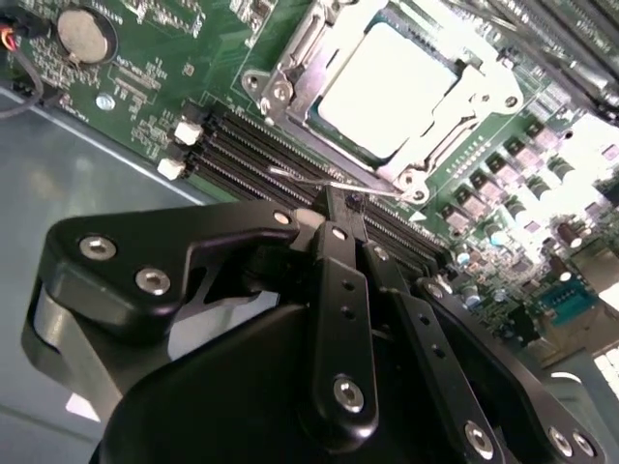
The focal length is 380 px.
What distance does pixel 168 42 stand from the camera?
157 mm

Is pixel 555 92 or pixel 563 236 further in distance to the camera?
pixel 563 236

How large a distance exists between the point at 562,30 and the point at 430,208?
88mm

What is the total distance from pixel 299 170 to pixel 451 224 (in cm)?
8.3

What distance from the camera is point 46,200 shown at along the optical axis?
0.472 feet

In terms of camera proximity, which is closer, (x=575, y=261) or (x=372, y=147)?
(x=372, y=147)

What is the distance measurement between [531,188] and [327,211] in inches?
4.31

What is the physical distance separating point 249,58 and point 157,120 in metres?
0.05

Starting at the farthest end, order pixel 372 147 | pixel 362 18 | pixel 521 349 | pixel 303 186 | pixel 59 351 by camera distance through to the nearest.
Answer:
1. pixel 521 349
2. pixel 303 186
3. pixel 372 147
4. pixel 362 18
5. pixel 59 351

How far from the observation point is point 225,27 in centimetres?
15.2

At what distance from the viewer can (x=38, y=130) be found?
16.4cm

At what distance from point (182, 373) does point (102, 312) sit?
0.060 feet

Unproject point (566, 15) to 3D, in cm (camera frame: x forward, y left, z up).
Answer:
(13.9, -9.5, 7.9)

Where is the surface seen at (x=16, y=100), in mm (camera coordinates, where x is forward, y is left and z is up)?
(169, 130, 58)

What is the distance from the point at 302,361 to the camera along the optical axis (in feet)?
0.24

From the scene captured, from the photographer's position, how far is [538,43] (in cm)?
14.5

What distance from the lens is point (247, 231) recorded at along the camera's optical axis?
98mm

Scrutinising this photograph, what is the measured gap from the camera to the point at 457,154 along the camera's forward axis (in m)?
0.17

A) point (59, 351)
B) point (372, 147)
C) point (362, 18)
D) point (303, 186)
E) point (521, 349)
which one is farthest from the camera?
point (521, 349)

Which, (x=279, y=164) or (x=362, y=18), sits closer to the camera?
(x=362, y=18)

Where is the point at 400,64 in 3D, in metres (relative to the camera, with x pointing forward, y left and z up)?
(0.147, -0.036, 0.064)

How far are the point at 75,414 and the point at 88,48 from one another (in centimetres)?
13.8

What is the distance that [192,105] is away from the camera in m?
0.15
